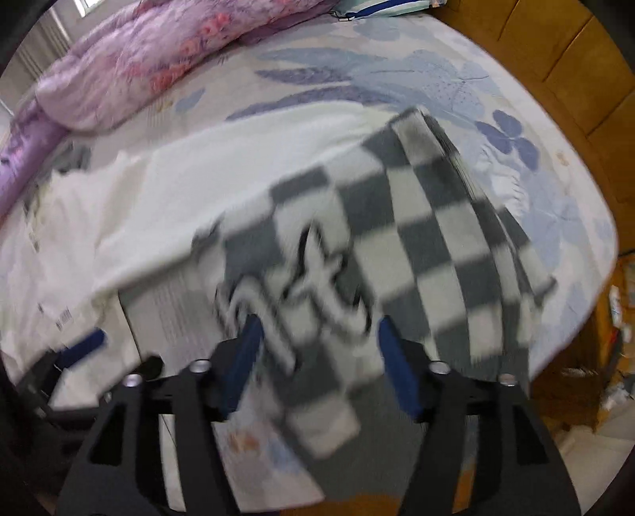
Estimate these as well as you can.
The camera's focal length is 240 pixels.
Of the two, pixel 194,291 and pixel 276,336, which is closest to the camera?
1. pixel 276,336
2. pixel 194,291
1
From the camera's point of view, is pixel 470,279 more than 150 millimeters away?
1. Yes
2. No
1
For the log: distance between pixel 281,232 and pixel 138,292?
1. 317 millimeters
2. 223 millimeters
2
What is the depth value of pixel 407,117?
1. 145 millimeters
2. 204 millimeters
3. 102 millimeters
2
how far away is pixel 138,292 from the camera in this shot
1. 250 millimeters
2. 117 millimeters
1
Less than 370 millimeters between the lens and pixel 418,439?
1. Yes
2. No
1
